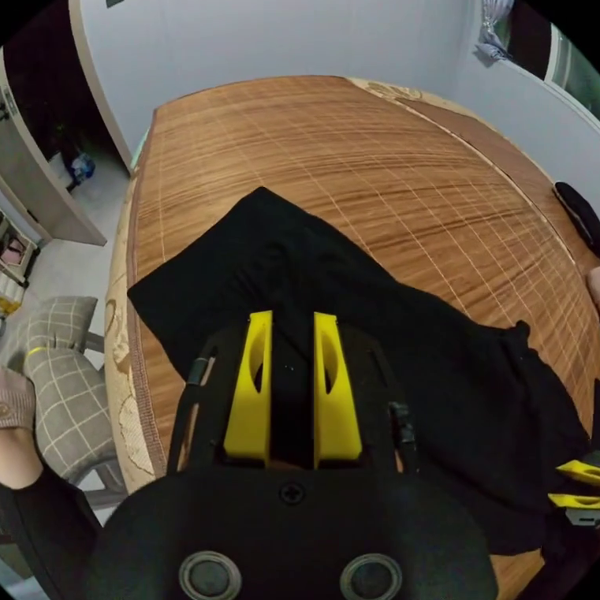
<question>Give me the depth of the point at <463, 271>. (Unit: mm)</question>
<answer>Along the camera's viewing axis, the point at <463, 271> is 263 millimeters out.</answer>
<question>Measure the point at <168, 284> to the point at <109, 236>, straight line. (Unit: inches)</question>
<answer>The distance of the point at <168, 284> from the point at <109, 236> is about 62 inches.</answer>
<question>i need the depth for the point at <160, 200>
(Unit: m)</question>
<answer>The point at <160, 200> sits 0.30 meters from the camera.</answer>
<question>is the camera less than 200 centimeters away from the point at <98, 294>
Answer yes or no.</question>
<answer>Yes.</answer>
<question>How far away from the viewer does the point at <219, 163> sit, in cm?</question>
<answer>In this image, the depth of the point at <219, 163> is roughly 35 centimeters.</answer>
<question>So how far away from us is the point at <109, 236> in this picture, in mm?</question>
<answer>The distance between the lens and the point at <109, 236> is 1178 millimeters.</answer>
